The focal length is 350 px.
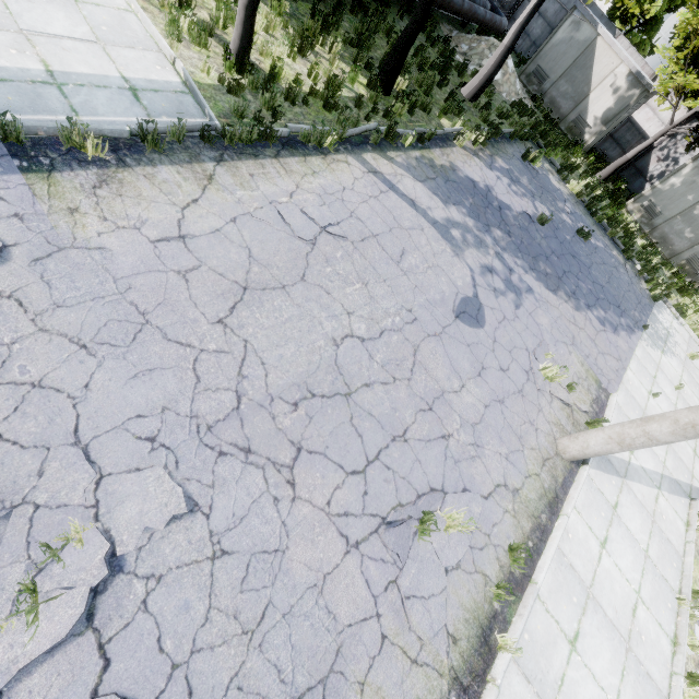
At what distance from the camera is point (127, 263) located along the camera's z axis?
442 centimetres

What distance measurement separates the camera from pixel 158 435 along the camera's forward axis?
3793 mm

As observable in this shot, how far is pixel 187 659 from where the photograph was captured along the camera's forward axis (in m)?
3.16

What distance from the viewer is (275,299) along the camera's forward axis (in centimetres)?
528

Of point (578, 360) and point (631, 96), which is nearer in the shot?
point (578, 360)

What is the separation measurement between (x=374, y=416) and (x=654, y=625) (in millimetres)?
6492

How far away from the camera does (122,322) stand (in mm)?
4098

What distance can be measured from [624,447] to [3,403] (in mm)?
8685

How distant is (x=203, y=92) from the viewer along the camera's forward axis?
6.46 metres

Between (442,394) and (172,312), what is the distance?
4422 millimetres

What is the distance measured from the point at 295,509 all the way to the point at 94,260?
3.86 meters

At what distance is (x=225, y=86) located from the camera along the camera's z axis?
22.4 feet

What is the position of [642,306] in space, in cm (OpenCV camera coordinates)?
(1103, -162, 1315)

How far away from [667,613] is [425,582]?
5.73 m

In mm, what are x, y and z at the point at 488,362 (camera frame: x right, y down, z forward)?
(2850, 257, 7152)

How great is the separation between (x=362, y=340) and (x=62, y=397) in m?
3.87

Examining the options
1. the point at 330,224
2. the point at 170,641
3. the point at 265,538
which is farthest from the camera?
the point at 330,224

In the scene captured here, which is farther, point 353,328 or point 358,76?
point 358,76

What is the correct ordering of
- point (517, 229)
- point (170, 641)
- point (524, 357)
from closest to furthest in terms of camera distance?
point (170, 641) → point (524, 357) → point (517, 229)

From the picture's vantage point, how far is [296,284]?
5594 millimetres

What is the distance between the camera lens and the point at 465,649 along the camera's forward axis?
4.42 meters

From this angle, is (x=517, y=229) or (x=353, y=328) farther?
(x=517, y=229)

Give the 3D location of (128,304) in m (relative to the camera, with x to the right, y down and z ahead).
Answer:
(-2.67, -0.55, 4.22)
